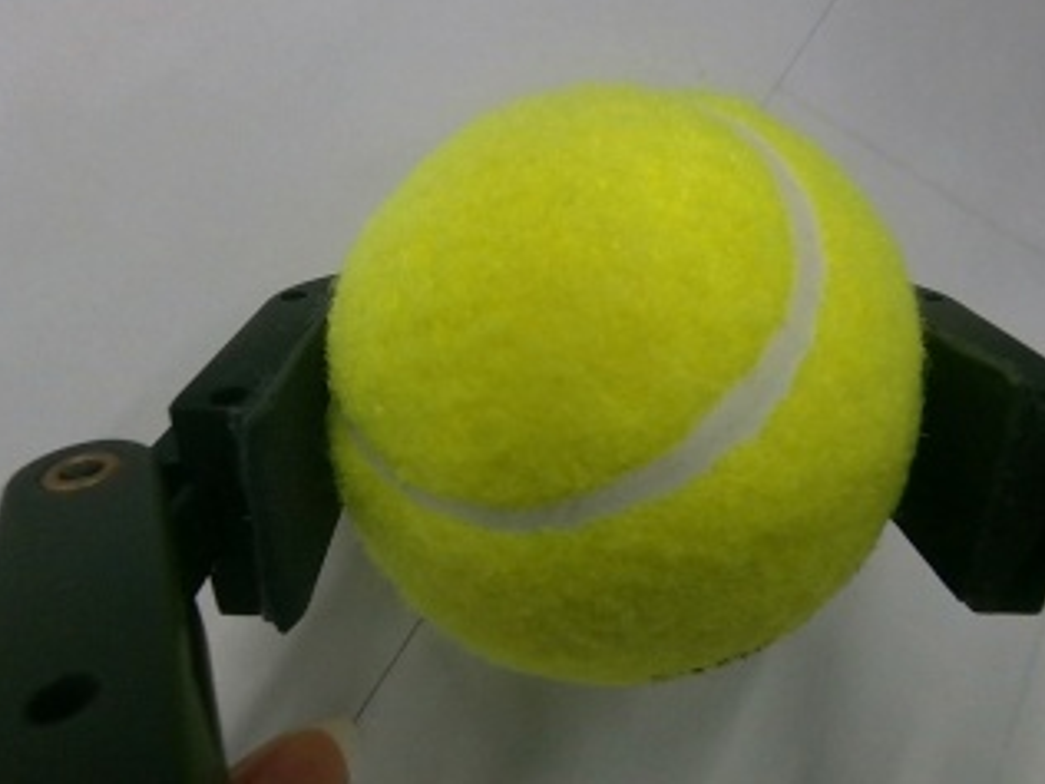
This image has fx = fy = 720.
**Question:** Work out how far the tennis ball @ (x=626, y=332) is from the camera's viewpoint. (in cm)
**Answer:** 6.3 centimetres

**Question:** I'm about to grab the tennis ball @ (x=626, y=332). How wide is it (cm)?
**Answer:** 6.2 centimetres

